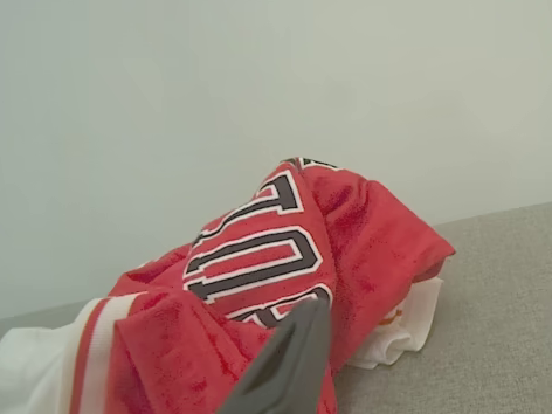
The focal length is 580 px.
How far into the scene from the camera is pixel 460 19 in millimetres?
560

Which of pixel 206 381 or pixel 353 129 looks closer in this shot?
pixel 206 381

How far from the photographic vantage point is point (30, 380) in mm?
267

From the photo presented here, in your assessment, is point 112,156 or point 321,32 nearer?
point 321,32

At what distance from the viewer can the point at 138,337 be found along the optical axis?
0.246 meters

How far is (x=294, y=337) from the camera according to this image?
0.100m

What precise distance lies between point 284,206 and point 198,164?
1.325ft

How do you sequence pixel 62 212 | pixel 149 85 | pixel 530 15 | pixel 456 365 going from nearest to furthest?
pixel 456 365 < pixel 530 15 < pixel 149 85 < pixel 62 212

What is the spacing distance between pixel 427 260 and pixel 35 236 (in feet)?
1.942

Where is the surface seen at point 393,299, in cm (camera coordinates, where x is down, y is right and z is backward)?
(4.4, 5.4, -27.2)

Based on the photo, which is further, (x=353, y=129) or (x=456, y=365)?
(x=353, y=129)

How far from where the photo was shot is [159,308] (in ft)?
0.818

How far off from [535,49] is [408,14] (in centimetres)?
12.8

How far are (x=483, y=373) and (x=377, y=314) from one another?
5.9 centimetres

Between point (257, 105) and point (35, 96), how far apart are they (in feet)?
0.750

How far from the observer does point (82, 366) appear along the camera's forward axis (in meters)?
0.249

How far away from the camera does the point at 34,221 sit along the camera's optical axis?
75.7 centimetres

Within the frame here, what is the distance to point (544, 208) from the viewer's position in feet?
1.414

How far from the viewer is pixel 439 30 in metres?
0.569

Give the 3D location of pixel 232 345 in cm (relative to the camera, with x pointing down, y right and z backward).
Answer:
(5.7, -1.8, -24.7)

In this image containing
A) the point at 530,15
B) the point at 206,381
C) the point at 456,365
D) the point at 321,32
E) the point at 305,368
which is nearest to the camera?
the point at 305,368

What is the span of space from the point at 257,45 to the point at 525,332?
438mm

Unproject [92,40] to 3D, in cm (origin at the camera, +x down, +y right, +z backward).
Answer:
(-15.9, -16.9, -67.0)
